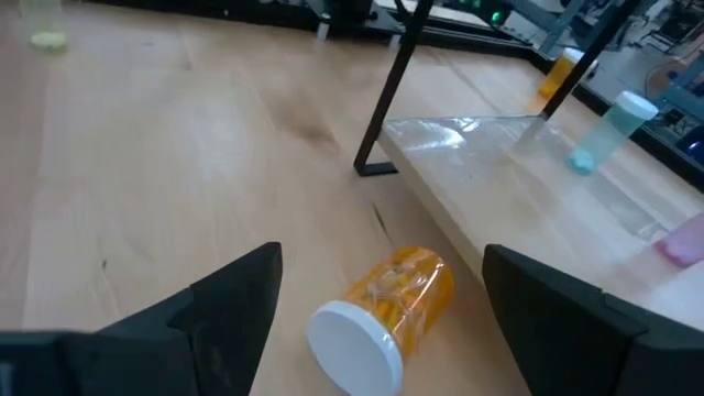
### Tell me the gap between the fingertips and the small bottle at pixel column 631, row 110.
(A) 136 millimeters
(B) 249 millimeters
(B)

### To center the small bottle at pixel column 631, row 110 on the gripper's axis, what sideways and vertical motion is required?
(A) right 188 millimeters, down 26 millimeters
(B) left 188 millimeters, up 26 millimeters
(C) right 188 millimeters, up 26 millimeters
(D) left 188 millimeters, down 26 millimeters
(C)

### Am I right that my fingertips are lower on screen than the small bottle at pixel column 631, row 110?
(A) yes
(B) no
(A)

